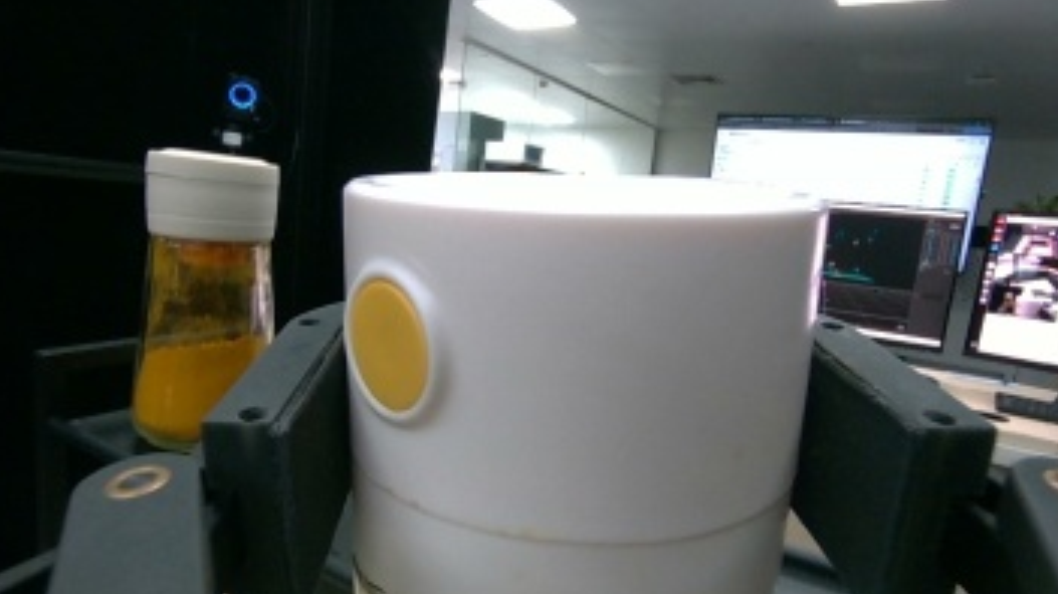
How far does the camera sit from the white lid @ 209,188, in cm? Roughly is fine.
Roughly 25 cm.

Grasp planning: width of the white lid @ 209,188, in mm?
roughly 32 mm

